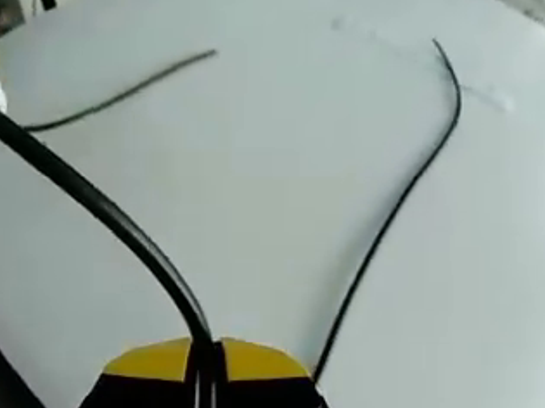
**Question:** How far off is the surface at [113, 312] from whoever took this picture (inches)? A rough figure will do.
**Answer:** 10 in.

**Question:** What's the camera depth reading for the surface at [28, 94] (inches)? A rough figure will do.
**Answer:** 14 in.

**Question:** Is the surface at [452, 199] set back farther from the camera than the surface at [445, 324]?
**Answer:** Yes.

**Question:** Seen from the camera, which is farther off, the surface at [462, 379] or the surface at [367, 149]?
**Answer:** The surface at [367, 149].

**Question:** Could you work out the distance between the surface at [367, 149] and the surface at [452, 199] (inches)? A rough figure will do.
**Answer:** 4 in.

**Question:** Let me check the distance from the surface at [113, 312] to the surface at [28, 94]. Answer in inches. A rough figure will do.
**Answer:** 12 in.

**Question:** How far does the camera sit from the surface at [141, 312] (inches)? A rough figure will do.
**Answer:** 10 in.

